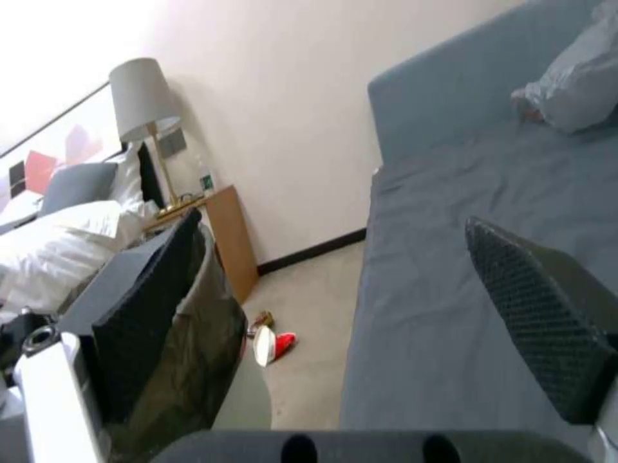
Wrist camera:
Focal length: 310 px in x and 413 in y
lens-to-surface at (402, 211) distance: 0.65 m
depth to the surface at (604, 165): 0.48 m
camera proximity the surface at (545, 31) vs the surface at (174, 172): the surface at (545, 31)
